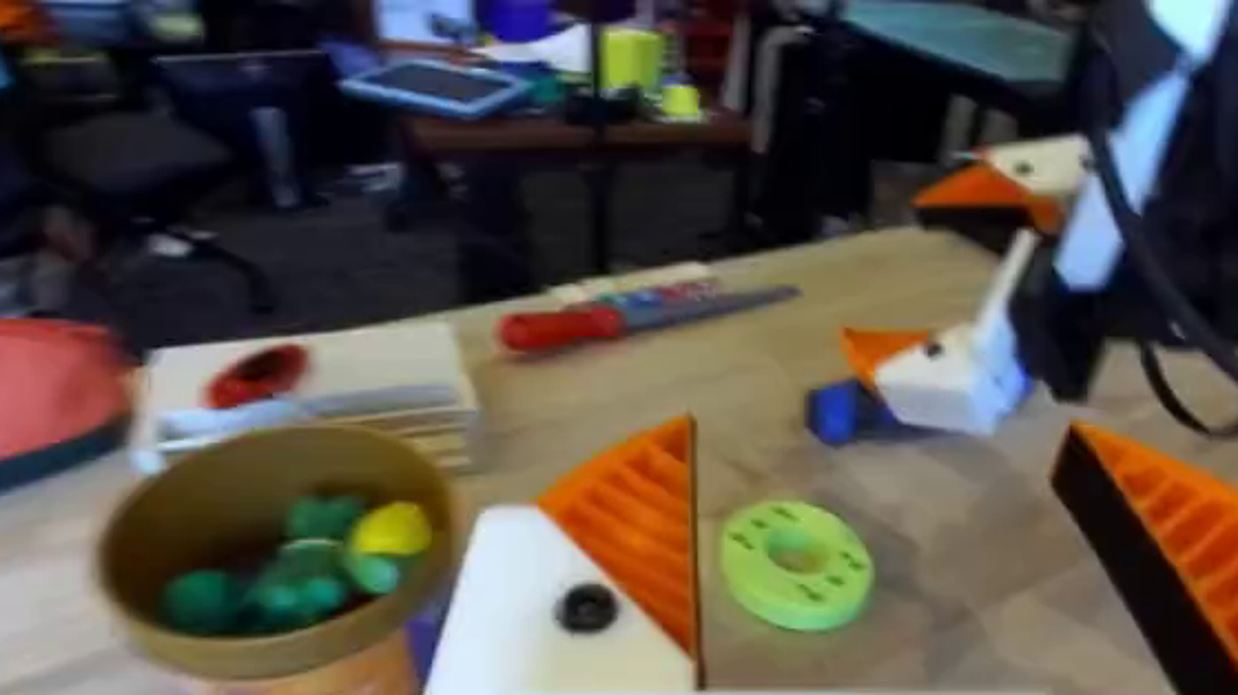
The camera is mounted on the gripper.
The lime-green disc has a width of 8.4 centimeters.
